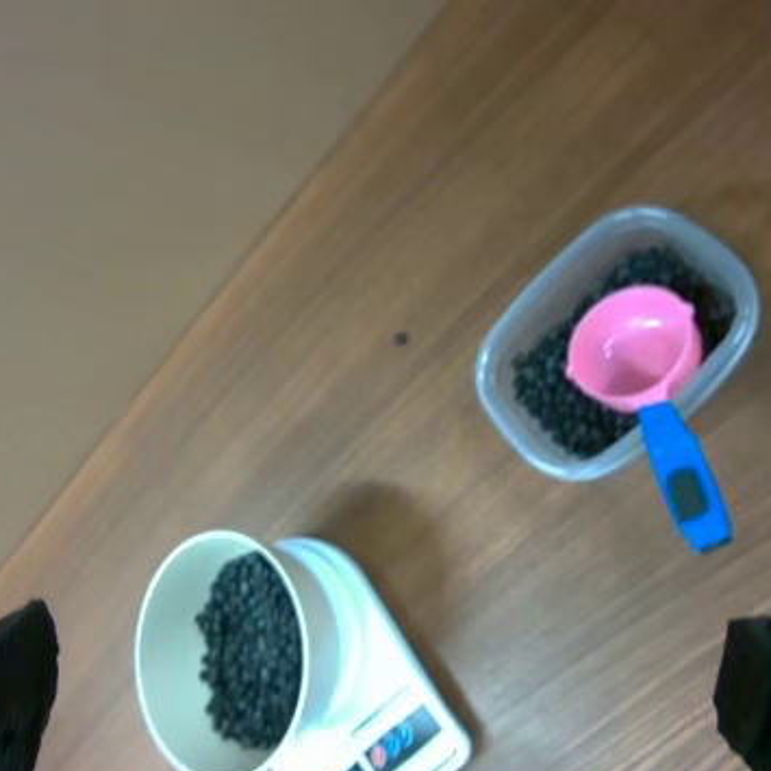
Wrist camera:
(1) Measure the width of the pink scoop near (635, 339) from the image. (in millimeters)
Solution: About 75 mm.
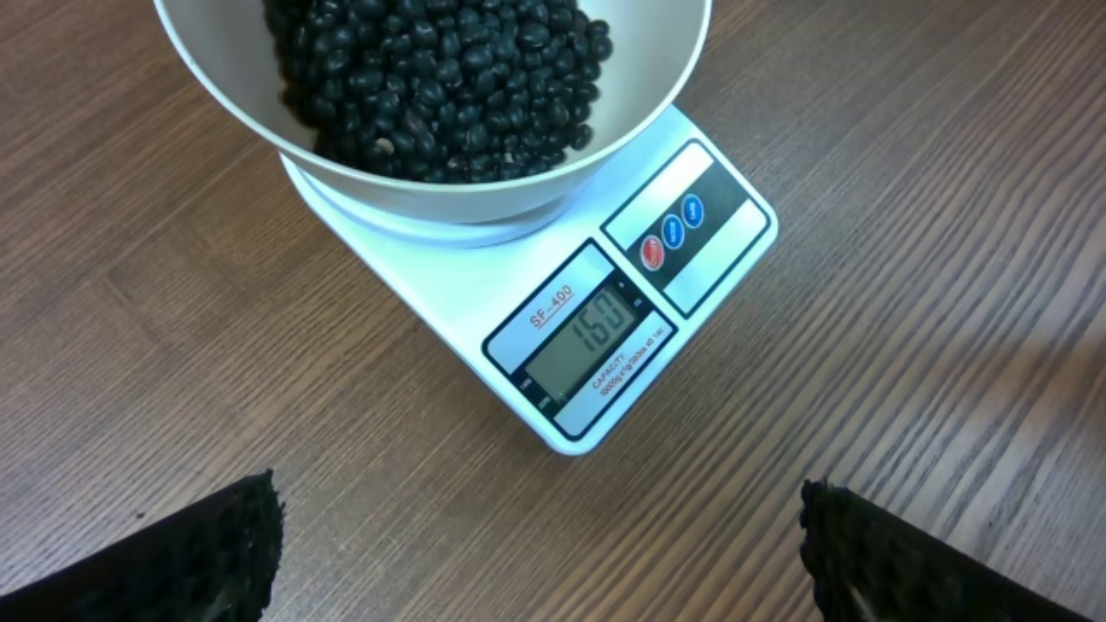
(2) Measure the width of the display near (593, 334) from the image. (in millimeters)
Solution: About 20 mm.
